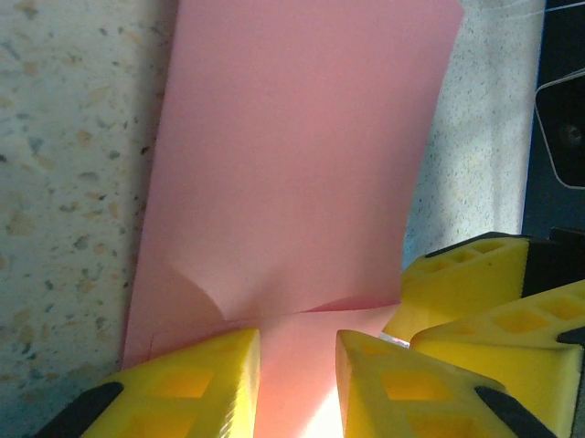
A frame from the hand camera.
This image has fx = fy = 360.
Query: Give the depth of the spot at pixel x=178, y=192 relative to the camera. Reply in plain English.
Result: In camera coordinates, the spot at pixel x=178, y=192 has a depth of 8.0 cm.
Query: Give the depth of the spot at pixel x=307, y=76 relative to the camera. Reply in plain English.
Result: In camera coordinates, the spot at pixel x=307, y=76 has a depth of 10.0 cm.
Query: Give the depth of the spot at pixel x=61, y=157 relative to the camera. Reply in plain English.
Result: In camera coordinates, the spot at pixel x=61, y=157 has a depth of 6.2 cm.
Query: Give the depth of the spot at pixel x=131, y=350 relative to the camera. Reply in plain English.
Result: In camera coordinates, the spot at pixel x=131, y=350 has a depth of 7.6 cm.
